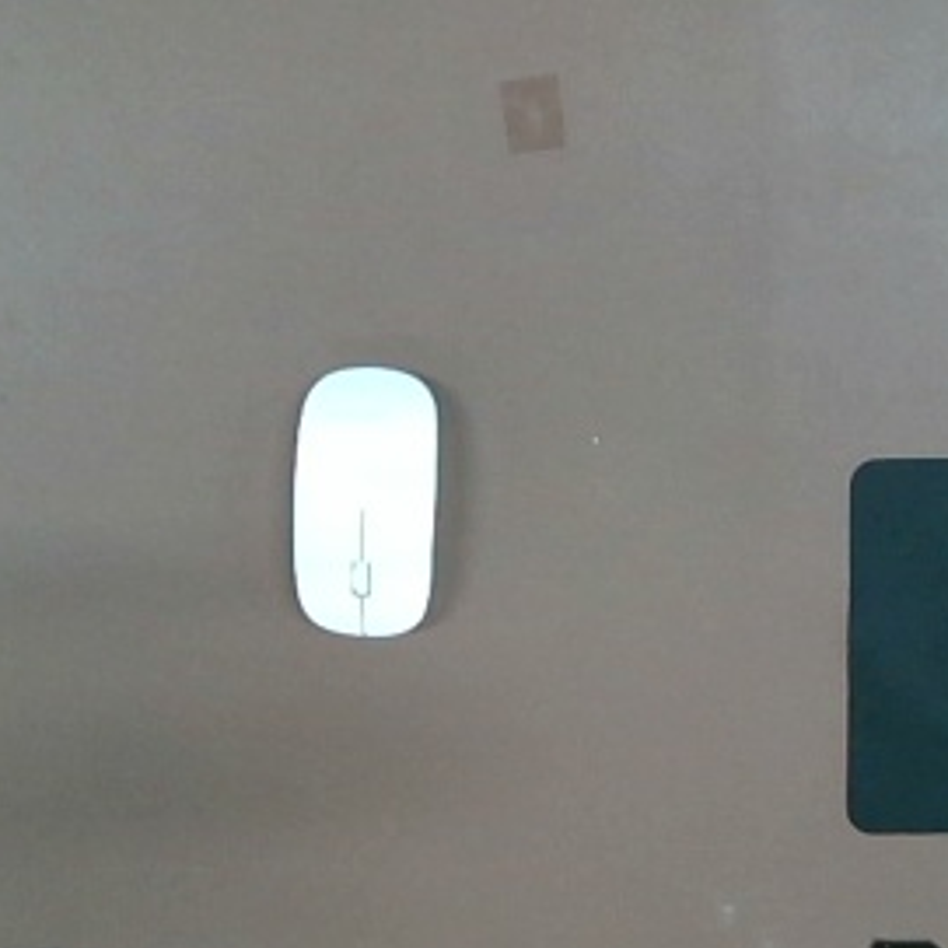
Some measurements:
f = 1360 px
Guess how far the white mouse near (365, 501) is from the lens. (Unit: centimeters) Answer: 56.3
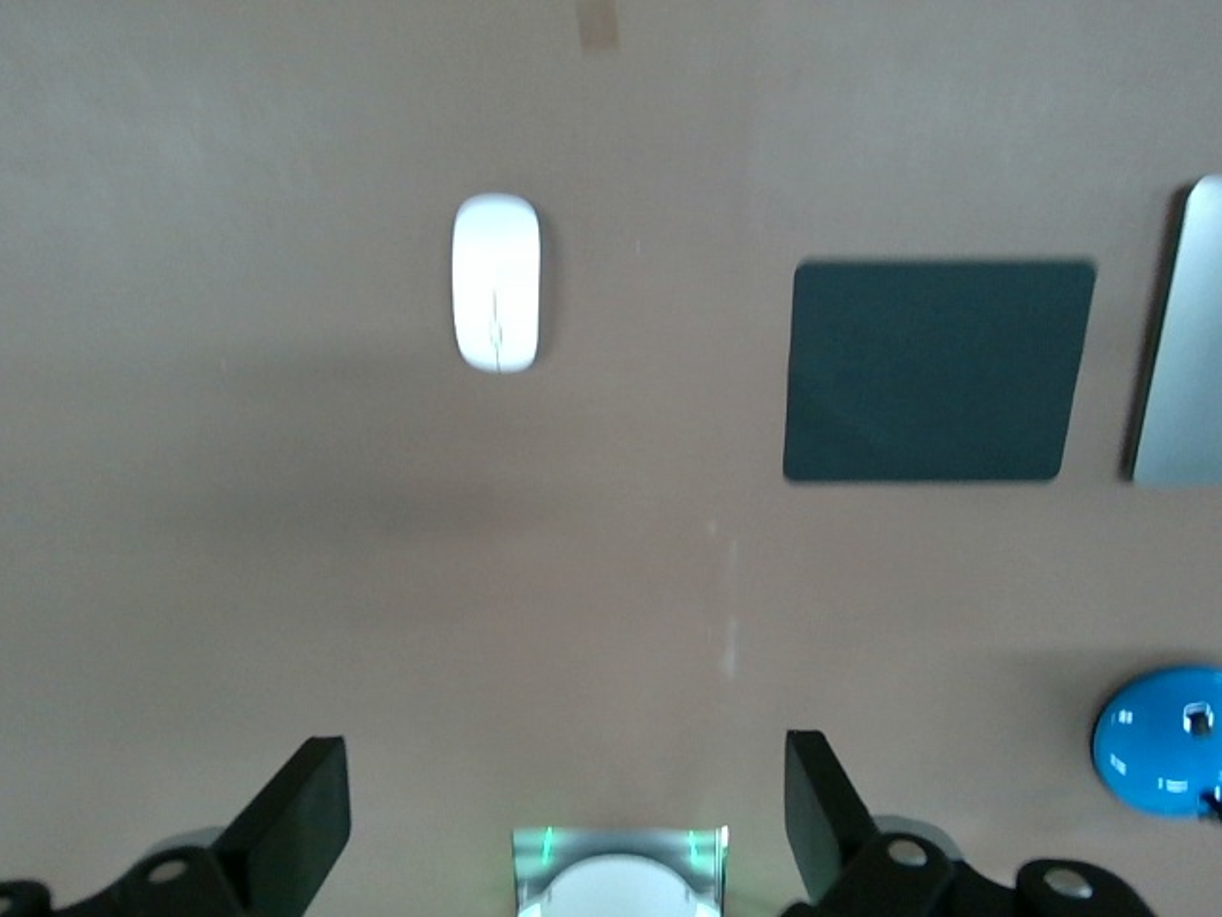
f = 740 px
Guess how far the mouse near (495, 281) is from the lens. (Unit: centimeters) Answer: 49.8
